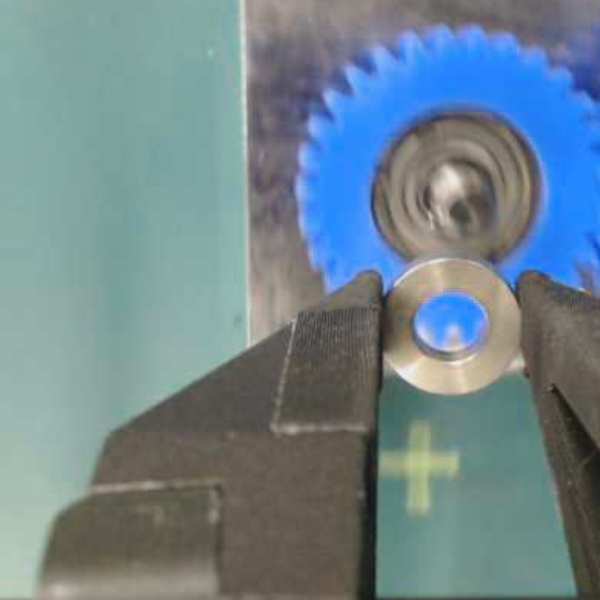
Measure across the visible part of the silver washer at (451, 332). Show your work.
Physical size ~ 2.3 cm
Edges: (451, 257), (451, 394)
Apparent size = 394 - 257 = 137 px
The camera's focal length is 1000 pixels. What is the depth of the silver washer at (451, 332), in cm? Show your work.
Distance from the camera = focal length * physical size / apparent size = 1000 * 2.3 / 137 = 16.8 cm
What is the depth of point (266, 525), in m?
0.079
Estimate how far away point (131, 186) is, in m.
0.265
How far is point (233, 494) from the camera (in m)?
0.083
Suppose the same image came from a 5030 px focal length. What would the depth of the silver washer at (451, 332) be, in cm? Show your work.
Distance from the camera = focal length * physical size / apparent size = 5030 * 2.3 / 137 = 84.4 cm
